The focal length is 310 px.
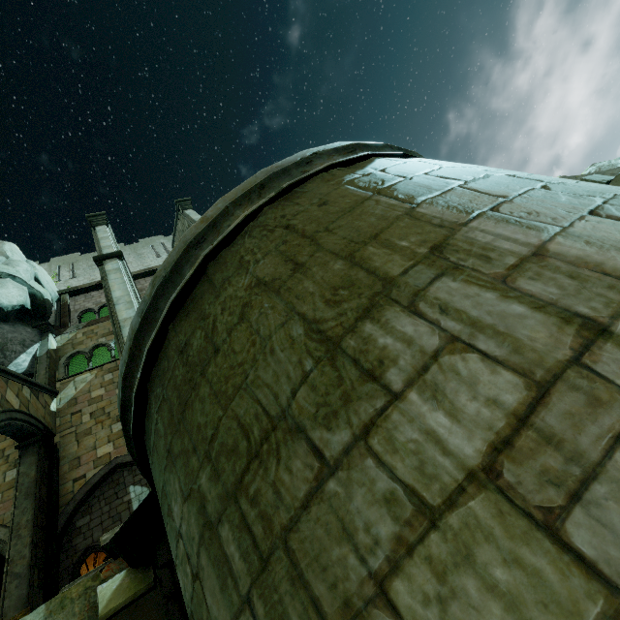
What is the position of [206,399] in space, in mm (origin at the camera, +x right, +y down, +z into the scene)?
(-662, 575, 1988)

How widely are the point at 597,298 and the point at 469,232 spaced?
66 cm

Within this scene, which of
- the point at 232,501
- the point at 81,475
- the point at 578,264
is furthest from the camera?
the point at 81,475

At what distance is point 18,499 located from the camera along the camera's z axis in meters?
8.62

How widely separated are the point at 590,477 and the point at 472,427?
318 millimetres

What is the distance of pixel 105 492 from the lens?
9742 mm

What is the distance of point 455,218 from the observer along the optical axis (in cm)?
180

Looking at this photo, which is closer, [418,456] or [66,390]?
[418,456]

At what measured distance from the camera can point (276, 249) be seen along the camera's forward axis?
2270 millimetres

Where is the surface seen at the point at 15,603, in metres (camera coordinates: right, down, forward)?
(-6.47, 6.45, 6.82)

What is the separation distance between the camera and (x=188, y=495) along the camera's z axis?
197 cm

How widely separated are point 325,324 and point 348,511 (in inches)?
33.4

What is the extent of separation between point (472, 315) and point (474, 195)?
107 cm

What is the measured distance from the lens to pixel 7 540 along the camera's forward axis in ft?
28.3

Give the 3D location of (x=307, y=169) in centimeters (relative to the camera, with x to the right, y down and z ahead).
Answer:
(-2, -133, 292)

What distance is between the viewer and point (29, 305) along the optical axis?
16.2 meters

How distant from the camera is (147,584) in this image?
362 centimetres

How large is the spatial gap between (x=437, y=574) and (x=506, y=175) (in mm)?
2505

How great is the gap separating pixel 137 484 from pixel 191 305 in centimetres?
1029

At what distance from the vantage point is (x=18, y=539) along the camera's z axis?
25.7 ft

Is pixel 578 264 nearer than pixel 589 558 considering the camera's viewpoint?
No

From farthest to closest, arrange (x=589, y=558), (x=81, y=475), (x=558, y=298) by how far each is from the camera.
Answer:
(x=81, y=475), (x=558, y=298), (x=589, y=558)

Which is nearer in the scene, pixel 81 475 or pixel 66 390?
pixel 81 475
